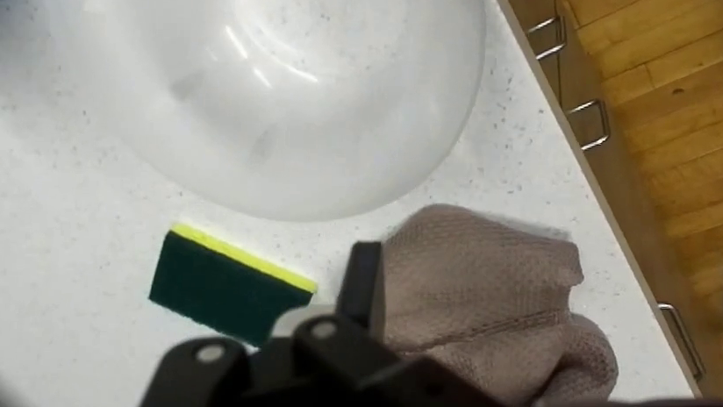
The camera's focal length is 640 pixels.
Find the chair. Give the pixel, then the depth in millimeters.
not found

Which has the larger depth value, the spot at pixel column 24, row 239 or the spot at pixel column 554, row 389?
the spot at pixel column 24, row 239

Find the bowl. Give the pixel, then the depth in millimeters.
column 157, row 110, 378mm

